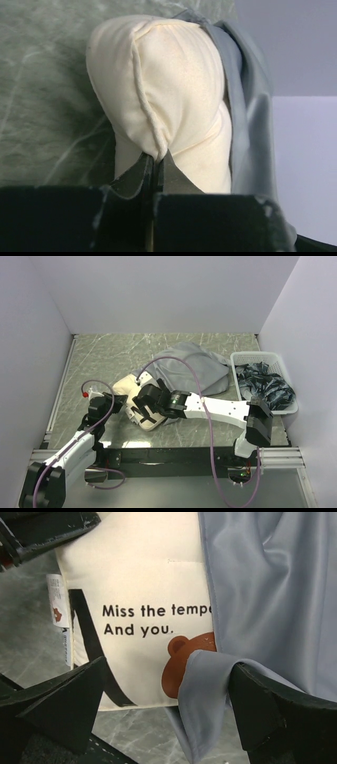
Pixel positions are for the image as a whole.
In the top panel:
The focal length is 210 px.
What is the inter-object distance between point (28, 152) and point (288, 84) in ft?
2.979

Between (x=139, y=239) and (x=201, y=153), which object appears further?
(x=201, y=153)

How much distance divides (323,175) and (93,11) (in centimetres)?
87.7

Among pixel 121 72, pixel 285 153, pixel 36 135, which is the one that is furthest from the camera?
pixel 285 153

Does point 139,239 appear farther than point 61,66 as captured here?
No

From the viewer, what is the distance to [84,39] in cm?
17.6

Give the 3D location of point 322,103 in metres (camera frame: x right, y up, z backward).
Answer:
(0.619, 0.095, -0.817)

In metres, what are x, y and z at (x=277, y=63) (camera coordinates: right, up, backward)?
(0.388, 0.226, -0.724)

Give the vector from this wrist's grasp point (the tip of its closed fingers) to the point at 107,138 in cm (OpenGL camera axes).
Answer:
(-5.5, 0.7, -5.8)

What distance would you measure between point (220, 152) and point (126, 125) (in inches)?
3.46

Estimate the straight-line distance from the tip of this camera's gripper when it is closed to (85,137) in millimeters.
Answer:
78

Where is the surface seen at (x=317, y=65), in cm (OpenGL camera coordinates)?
(50.1, 20.7, -68.3)

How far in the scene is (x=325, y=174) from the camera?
0.730m

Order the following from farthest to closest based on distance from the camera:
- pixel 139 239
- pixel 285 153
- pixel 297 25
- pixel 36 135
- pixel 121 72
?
pixel 285 153
pixel 297 25
pixel 36 135
pixel 121 72
pixel 139 239

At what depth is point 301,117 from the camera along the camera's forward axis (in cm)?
83.3

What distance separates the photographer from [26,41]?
139mm

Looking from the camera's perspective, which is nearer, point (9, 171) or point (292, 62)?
point (9, 171)

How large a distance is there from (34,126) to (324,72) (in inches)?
34.23

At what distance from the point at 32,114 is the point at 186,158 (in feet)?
0.377

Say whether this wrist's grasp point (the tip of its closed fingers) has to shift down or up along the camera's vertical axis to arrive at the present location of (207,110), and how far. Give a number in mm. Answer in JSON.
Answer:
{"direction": "up", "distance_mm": 30}

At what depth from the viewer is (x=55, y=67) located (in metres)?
0.157

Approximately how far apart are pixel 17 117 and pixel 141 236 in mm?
125

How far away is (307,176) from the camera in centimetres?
75.3

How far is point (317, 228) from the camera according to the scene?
0.687 metres

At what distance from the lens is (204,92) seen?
151 millimetres

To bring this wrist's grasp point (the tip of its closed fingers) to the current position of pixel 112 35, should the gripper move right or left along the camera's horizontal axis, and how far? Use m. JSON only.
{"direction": "left", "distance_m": 0.028}

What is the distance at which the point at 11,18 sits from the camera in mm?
131
